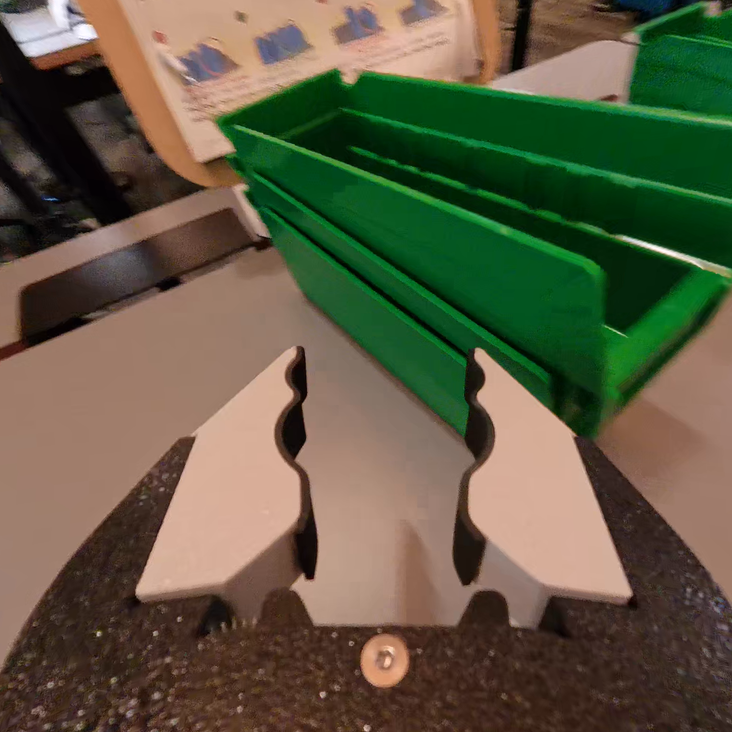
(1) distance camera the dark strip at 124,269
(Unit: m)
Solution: 0.467 m
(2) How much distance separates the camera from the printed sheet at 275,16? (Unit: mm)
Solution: 337 mm
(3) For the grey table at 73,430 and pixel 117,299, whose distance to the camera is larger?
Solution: pixel 117,299
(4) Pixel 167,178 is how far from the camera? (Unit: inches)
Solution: 88.6 in
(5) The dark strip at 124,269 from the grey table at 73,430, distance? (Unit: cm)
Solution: 21.2 cm
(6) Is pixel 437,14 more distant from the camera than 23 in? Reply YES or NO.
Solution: NO
